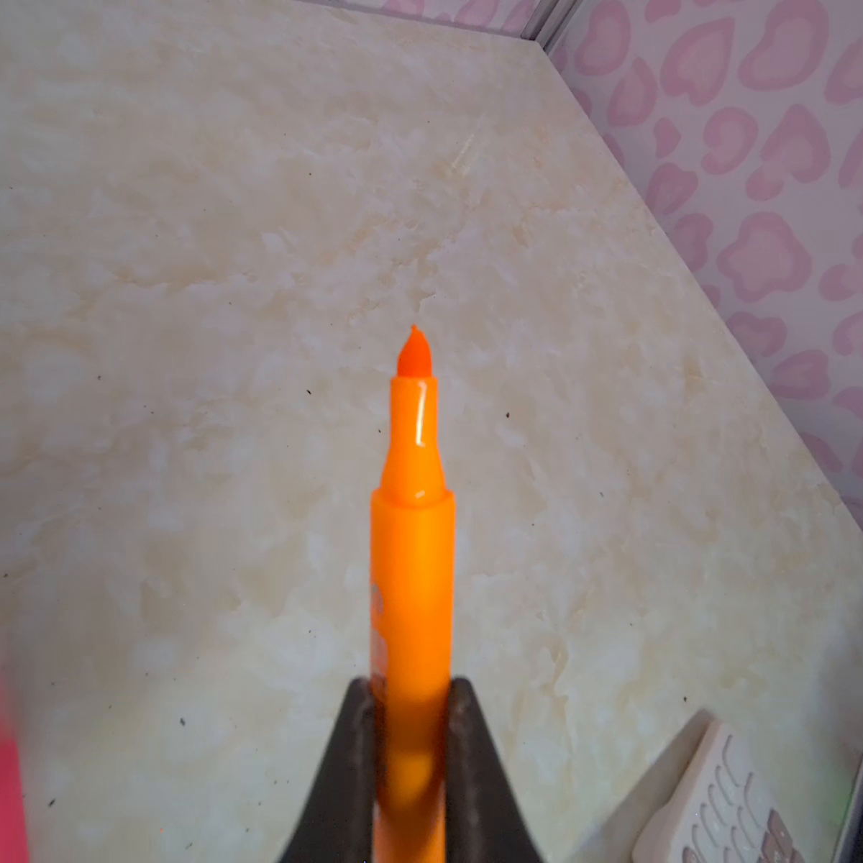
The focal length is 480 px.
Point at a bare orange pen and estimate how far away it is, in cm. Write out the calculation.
Pixel: (403, 564)
Opposite edges: (372, 594), (452, 594)
Span in the image = 452 - 372 = 80 px
Physical span: about 1.4 cm
Distance from the camera = focal length * physical span / span in the image = 480 * 1.4 / 80 = 8.4 cm
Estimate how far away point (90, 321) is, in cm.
23.0
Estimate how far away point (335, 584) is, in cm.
23.5
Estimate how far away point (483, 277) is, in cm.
37.4
